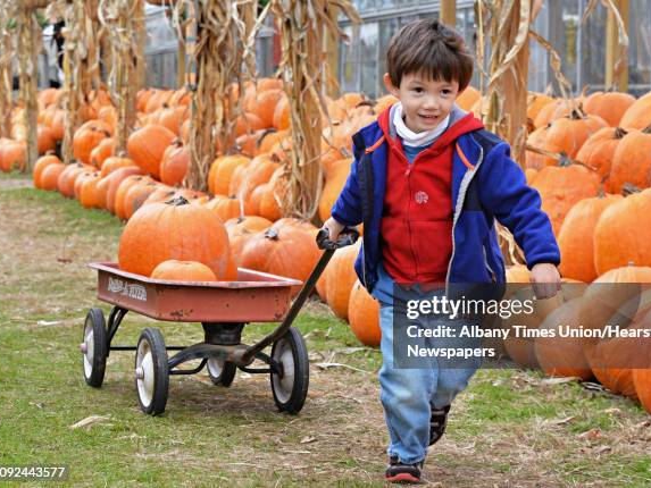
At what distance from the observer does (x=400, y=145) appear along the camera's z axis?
3669mm

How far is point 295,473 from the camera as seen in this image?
12.6 feet

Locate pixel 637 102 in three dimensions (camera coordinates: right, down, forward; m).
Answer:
(2.19, -0.99, 8.09)

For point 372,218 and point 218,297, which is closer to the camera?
point 372,218

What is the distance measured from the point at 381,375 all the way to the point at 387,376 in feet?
0.14

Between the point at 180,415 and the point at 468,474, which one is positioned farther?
the point at 180,415

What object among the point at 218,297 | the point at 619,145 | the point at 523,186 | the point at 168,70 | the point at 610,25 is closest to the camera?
the point at 523,186

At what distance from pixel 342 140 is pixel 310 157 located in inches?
29.1

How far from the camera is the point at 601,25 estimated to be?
1347 centimetres

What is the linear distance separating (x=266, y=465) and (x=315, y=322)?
2.74m

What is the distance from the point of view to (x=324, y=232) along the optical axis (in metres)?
3.74

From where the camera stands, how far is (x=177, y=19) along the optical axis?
941cm

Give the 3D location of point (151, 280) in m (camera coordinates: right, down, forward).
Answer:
(-0.69, 0.15, 4.56)

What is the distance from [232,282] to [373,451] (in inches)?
42.4

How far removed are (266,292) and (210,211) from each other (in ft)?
3.00

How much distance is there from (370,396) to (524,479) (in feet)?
4.31

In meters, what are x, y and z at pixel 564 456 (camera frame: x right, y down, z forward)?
(0.84, 0.75, 4.05)

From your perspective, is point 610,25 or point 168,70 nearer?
point 610,25

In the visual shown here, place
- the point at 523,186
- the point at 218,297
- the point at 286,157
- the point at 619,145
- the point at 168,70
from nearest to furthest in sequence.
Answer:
the point at 523,186, the point at 218,297, the point at 619,145, the point at 286,157, the point at 168,70

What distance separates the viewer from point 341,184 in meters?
7.86

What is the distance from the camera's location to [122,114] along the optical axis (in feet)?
42.0

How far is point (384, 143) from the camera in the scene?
12.1ft

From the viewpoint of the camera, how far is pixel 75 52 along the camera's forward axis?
1459 centimetres
